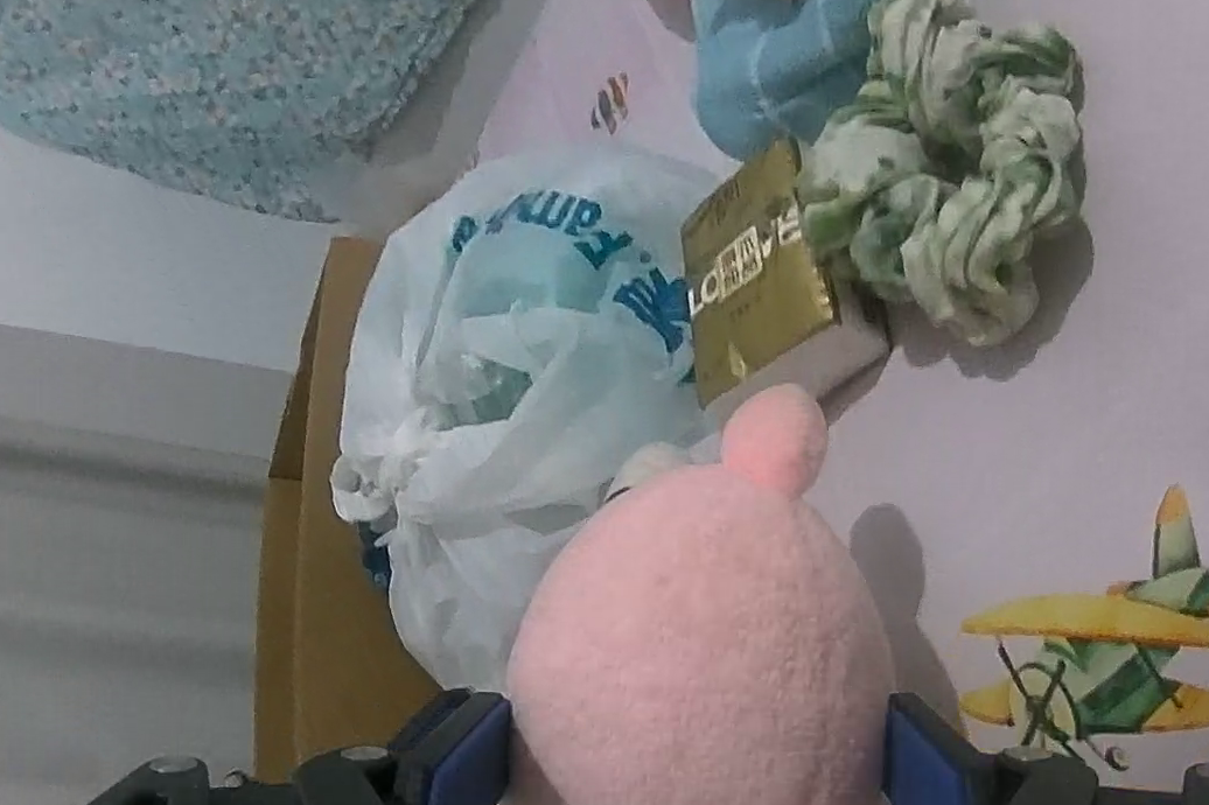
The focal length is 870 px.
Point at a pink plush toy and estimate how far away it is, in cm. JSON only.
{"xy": [701, 667], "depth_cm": 11.9}
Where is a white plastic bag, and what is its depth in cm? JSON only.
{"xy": [519, 351], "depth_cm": 28.4}
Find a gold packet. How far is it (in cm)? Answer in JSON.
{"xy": [773, 320], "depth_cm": 24.3}
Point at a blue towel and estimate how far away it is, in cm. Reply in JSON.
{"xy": [780, 67], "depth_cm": 24.1}
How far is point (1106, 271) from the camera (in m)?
0.17
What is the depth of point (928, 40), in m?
0.18
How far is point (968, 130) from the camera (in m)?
0.19
